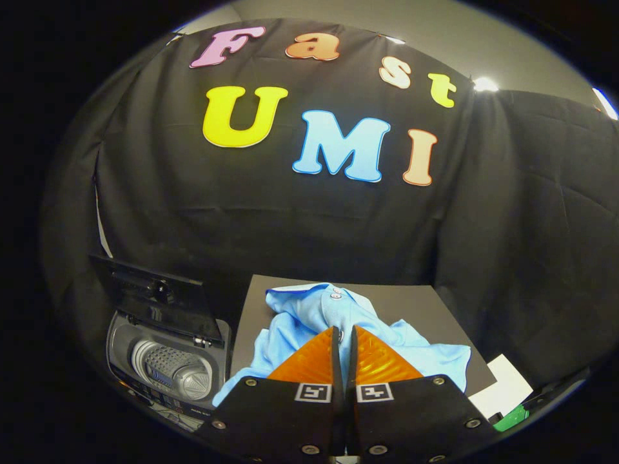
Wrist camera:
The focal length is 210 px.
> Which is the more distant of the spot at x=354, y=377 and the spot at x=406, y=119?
The spot at x=406, y=119.
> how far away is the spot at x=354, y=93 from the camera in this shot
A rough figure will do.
About 27 in.
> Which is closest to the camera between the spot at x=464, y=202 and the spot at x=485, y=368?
The spot at x=485, y=368.
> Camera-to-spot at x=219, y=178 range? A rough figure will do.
About 29 in.
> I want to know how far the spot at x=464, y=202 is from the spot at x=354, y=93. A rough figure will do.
About 31 in.
